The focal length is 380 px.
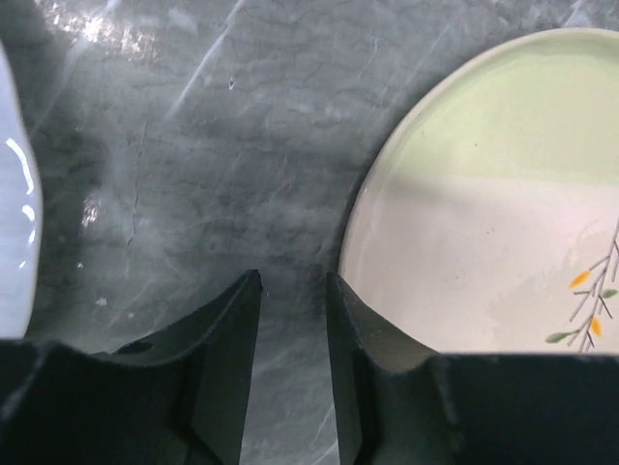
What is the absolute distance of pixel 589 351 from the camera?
213 mm

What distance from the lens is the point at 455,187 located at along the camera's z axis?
0.542ft

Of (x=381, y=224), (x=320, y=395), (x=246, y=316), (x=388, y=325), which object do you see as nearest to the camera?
(x=388, y=325)

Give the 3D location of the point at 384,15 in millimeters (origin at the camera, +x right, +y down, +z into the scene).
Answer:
(29, -83, 143)

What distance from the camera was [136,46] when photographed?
116 millimetres

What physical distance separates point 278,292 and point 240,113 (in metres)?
0.073

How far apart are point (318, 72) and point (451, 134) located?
2.44 inches

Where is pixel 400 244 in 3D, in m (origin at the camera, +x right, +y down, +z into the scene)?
(0.040, 0.004, 0.164)

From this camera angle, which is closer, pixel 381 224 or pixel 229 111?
pixel 229 111

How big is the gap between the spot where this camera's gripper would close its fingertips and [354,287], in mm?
28

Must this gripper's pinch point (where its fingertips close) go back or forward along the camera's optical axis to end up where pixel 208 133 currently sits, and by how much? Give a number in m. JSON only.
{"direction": "back", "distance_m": 0.018}

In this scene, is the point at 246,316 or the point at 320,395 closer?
the point at 246,316

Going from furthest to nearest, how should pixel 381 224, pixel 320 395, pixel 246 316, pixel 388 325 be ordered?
pixel 320 395 > pixel 381 224 > pixel 246 316 > pixel 388 325

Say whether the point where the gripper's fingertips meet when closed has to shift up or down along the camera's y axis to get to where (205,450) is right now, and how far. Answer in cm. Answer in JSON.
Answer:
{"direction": "down", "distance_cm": 2.7}

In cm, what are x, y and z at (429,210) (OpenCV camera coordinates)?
(5.3, -1.1, 16.4)

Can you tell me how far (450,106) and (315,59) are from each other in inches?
2.35

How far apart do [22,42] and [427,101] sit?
13.8 centimetres

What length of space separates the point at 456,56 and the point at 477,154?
0.139 feet

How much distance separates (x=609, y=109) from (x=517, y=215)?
66mm

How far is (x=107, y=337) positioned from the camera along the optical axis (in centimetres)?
13.9

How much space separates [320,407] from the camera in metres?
0.188

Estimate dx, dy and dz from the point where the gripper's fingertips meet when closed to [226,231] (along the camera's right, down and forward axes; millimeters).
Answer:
(-25, -19, -6)

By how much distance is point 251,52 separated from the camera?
12.9 centimetres

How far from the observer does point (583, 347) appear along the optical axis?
20.9cm

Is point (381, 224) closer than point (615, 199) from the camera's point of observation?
Yes

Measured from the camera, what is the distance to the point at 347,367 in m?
0.073

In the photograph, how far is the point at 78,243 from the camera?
0.126 metres
